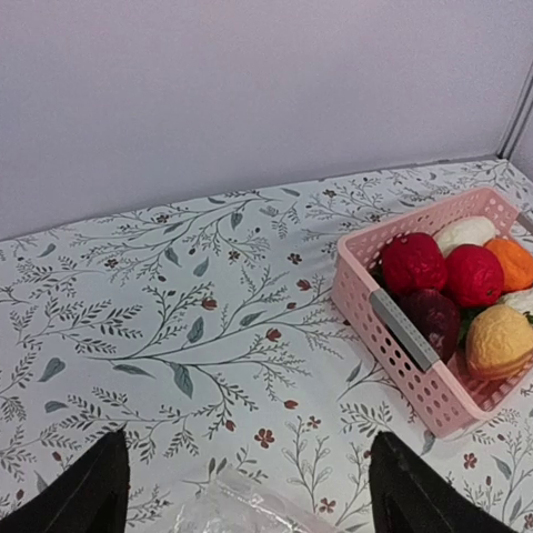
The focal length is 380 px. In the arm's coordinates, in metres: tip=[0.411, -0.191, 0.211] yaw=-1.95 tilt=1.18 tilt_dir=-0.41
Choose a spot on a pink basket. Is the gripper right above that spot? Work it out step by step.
Pink basket: pixel (450, 400)
Spot straight below the gripper: (227, 512)
Error right in the image ≈ 0.169 m
Error up in the image ≈ 0.066 m
Image right, in the arm's axes = (cos(yaw), sin(yaw)) = (cos(-1.95), sin(-1.95)) = (-0.370, -0.929)
Image up, in the arm's axes = (-sin(yaw), cos(yaw)) = (0.929, -0.370)
Move = error right × image right + error up × image up = 0.169 × (-0.370, -0.929) + 0.066 × (0.929, -0.370) = (-0.001, -0.181) m
Target = tip + move = (0.411, -0.191) + (-0.001, -0.181) = (0.410, -0.372) m
Distance to move = √((-0.001)² + (-0.181)²) = 0.181 m
Lined up (within 0.02 m)? 0.181 ≥ 0.02, so no
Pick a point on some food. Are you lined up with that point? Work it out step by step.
Food: pixel (502, 338)
Spot straight below the gripper: (227, 512)
Error right in the image ≈ 0.248 m
Error up in the image ≈ 0.120 m
Image right, in the arm's axes = (cos(yaw), sin(yaw)) = (cos(-1.95), sin(-1.95)) = (-0.370, -0.929)
Image up, in the arm's axes = (-sin(yaw), cos(yaw)) = (0.929, -0.370)
Move = error right × image right + error up × image up = 0.248 × (-0.370, -0.929) + 0.120 × (0.929, -0.370) = (0.020, -0.275) m
Target = tip + move = (0.411, -0.191) + (0.020, -0.275) = (0.431, -0.466) m
Distance to move = √(0.020² + (-0.275)²) = 0.276 m
Lined up (within 0.02 m)? 0.276 ≥ 0.02, so no
